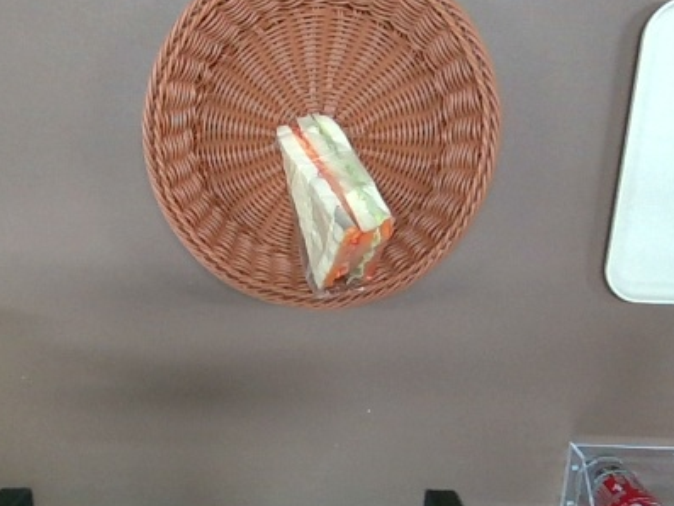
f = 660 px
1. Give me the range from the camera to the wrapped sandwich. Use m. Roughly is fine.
0.48 meters
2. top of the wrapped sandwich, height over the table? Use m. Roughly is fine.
0.14 meters
